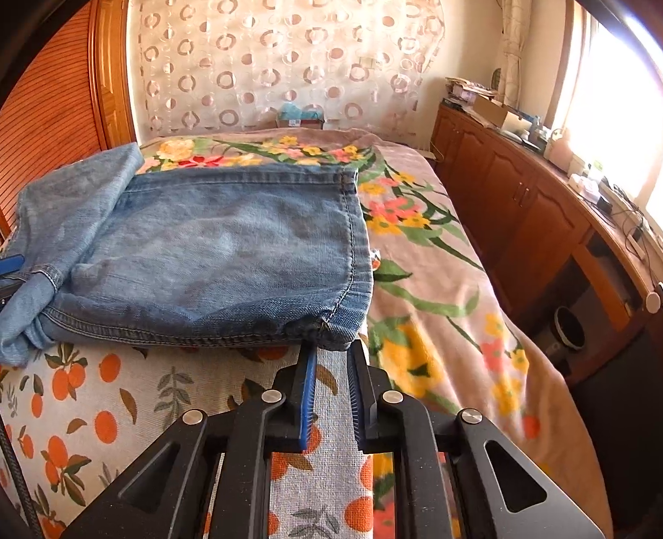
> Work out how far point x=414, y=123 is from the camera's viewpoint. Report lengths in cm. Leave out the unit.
169.9
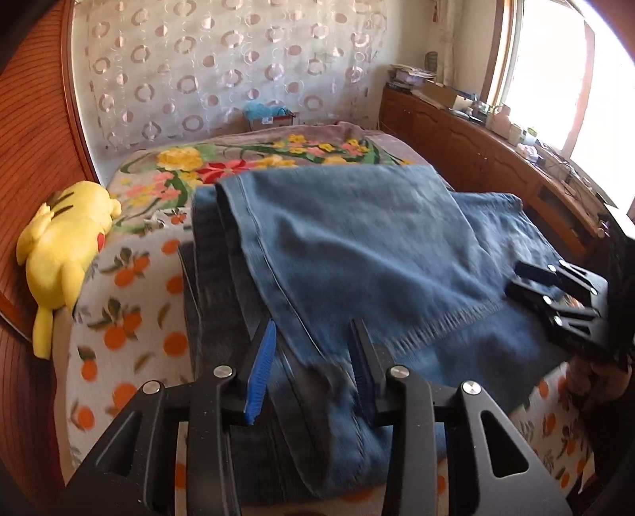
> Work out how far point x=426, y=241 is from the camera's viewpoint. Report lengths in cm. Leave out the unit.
19.2
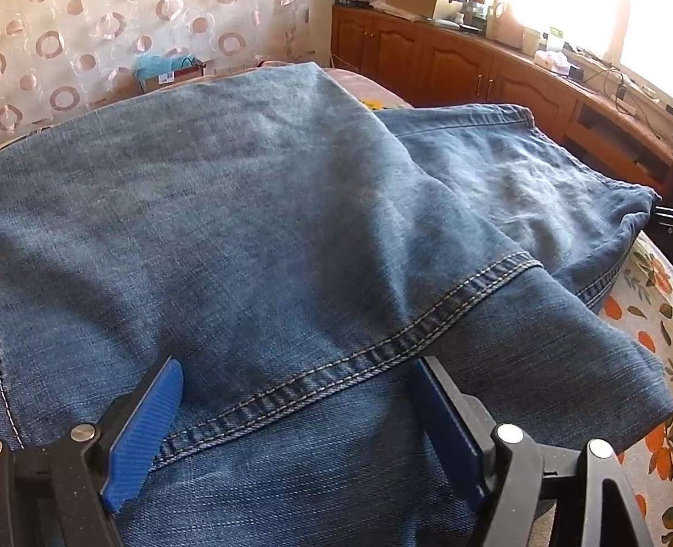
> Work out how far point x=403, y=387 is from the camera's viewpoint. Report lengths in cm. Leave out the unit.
11.1
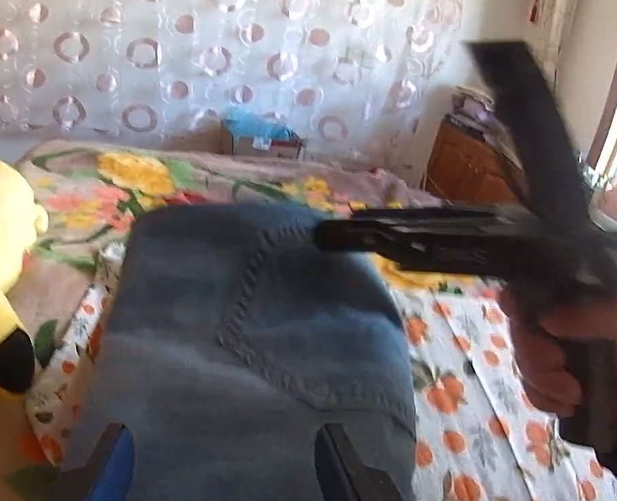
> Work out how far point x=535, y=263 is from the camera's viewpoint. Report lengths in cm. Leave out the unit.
15.0
